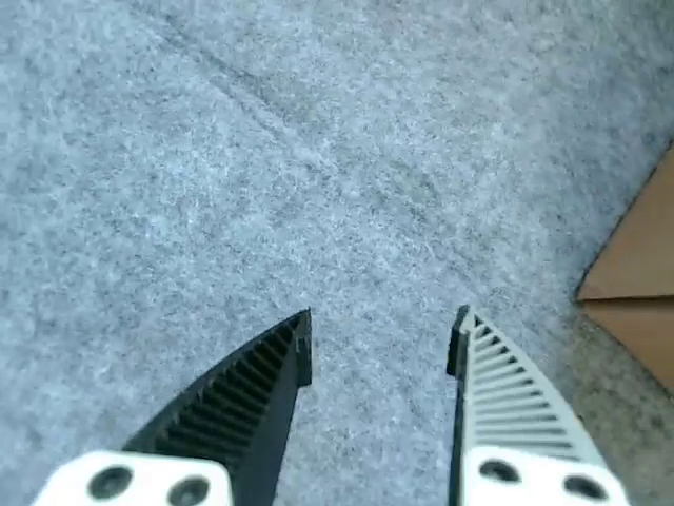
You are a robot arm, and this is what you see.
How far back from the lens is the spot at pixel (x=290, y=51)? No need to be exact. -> 147 mm
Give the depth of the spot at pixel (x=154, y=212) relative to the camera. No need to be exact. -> 132 mm
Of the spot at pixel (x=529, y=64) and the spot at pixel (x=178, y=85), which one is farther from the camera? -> the spot at pixel (x=529, y=64)
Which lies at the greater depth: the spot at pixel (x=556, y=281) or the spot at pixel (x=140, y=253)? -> the spot at pixel (x=556, y=281)
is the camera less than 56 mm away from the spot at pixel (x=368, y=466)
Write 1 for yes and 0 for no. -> 0
